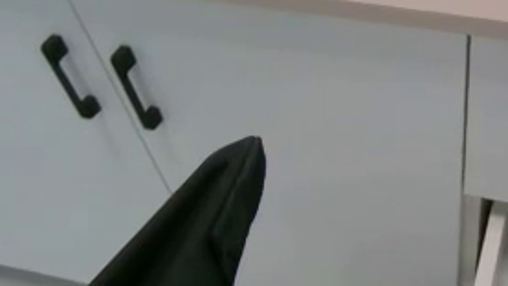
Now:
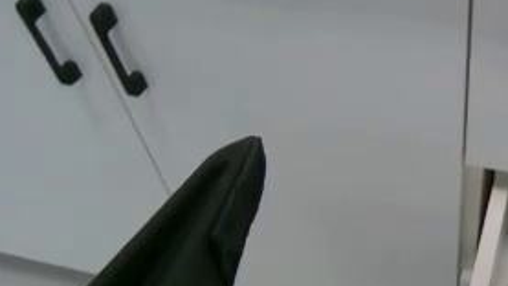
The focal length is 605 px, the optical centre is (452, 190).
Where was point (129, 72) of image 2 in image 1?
[146, 107]
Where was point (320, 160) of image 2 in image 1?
[326, 189]
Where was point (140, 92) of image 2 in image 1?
[156, 125]
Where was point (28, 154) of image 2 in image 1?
[46, 179]
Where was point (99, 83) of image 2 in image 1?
[118, 117]
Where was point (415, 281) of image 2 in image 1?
out of view
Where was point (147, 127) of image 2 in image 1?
[162, 157]
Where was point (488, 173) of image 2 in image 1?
[486, 202]
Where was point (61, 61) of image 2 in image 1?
[81, 96]
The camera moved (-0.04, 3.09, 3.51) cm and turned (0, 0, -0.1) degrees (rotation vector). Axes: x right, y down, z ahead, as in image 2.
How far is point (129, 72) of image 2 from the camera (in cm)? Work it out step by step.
Match in image 1: (146, 107)
Lens distortion: small
Without the rotation = (146, 107) rotated by (0, 0, 0.1) degrees = (146, 106)
Parallax in y = 106 - 72 = 34 px
Pixels from centre = 106 - 190 = -84 px
Depth = (focal length * move down - pixels from centre * move ahead) / parallax = (605 * 3.09 - (-84) * 3.51) / 34 = (1869.45 - (-294.84)) / 34 = 2164.29 / 34 = 63.7 cm
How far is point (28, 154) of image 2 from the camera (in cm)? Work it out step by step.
Match in image 1: (46, 179)
Lens distortion: small
Without the rotation = (46, 179) rotated by (0, 0, 0.1) degrees = (46, 178)
Parallax in y = 178 - 154 = 24 px
Pixels from centre = 178 - 190 = -12 px
Depth = (focal length * move down - pixels from centre * move ahead) / parallax = (605 * 3.09 - (-12) * 3.51) / 24 = (1869.45 - (-42.12)) / 24 = 1911.57 / 24 = 79.6 cm
